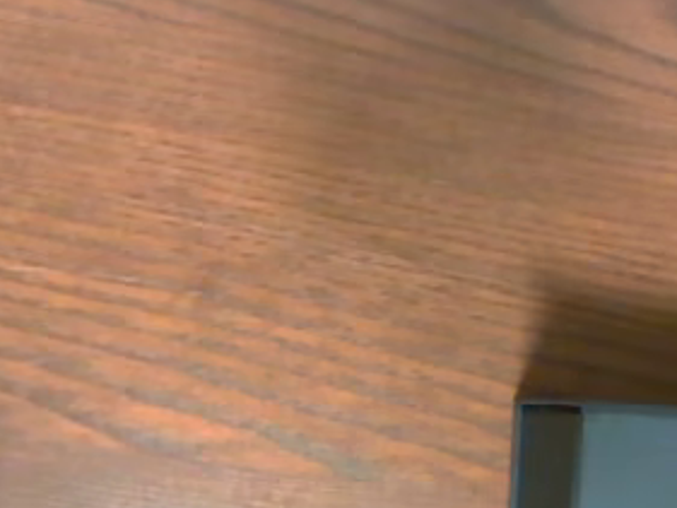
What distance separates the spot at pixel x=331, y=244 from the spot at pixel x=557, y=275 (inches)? 4.1 inches
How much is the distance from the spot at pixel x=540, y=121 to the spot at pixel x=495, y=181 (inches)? 1.5 inches
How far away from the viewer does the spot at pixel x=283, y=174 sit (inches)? 13.9 inches
